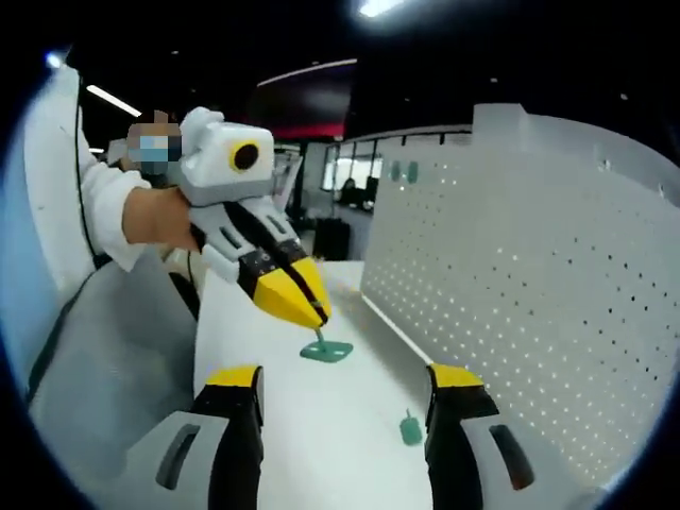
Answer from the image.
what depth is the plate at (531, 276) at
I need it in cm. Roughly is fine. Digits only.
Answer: 20
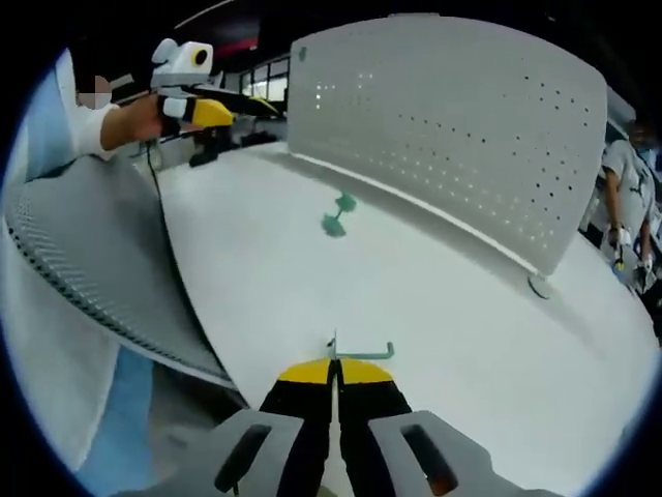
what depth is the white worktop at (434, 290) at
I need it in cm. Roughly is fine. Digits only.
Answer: 21
